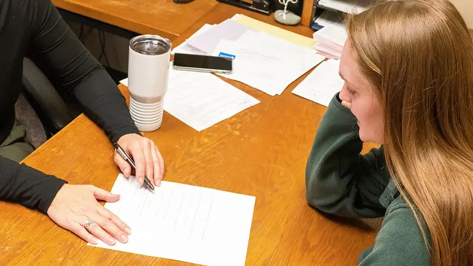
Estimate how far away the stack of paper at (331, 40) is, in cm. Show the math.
Edges: (312, 36), (347, 36)
Physical size ≈ 10.6 cm
Size in pixels = 347 - 312 = 35 px
Focal length ≈ 510 px
Depth = focal length * physical size / size in pixels = 510 * 10.6 / 35 = 154.5 cm
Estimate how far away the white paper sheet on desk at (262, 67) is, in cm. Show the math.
Edges: (217, 44), (304, 74)
Physical size ≈ 26.8 cm
Size in pixels = sqrt((304 - 217)^2 + (74 - 44)^2) = 92 px
Depth = focal length * physical size / size in pixels = 510 * 26.8 / 92 = 148.6 cm
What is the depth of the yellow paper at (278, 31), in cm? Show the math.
Edges: (232, 17), (313, 44)
Physical size ≈ 27.9 cm
Size in pixels = sqrt((313 - 232)^2 + (44 - 17)^2) = 85 px
Depth = focal length * physical size / size in pixels = 510 * 27.9 / 85 = 167.4 cm
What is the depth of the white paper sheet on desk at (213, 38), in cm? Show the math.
Edges: (186, 42), (249, 28)
Physical size ≈ 19.9 cm
Size in pixels = sqrt((249 - 186)^2 + (42 - 28)^2) = 65 px
Depth = focal length * physical size / size in pixels = 510 * 19.9 / 65 = 156.1 cm
